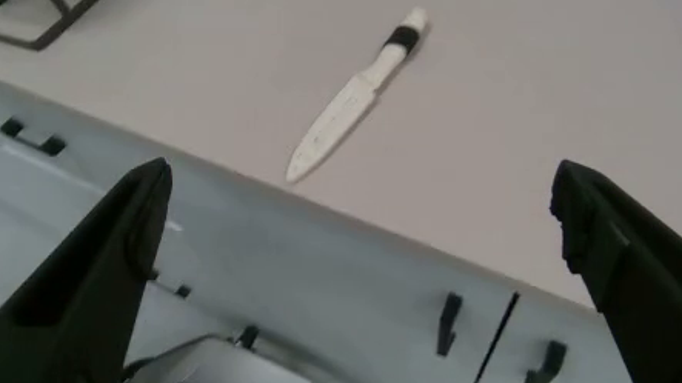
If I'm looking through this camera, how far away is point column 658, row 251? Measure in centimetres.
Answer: 9.3 centimetres.
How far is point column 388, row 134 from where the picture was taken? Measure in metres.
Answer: 0.346 metres.
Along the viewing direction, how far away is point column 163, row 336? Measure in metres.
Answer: 1.112 metres.
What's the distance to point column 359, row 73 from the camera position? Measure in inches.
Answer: 14.7 inches.
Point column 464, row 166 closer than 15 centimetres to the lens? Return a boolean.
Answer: False
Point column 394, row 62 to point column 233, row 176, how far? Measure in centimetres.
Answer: 14.5 centimetres.
